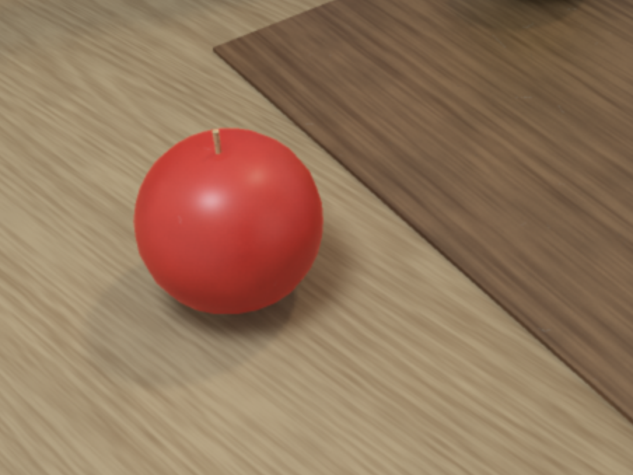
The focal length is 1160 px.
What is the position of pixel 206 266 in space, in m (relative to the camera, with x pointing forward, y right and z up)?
(0.444, -0.042, -0.011)

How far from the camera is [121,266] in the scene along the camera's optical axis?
51.5cm

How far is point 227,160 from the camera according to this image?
1.477ft

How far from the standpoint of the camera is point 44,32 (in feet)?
2.195

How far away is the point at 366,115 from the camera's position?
0.583m

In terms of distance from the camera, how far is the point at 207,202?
44.1cm

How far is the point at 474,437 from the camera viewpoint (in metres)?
0.433

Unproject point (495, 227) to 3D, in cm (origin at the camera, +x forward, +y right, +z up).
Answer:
(51.4, 7.9, 0.4)

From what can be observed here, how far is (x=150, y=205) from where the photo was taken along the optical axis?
1.487 ft

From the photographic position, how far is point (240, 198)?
17.39 inches

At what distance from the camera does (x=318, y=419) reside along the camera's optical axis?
17.48 inches
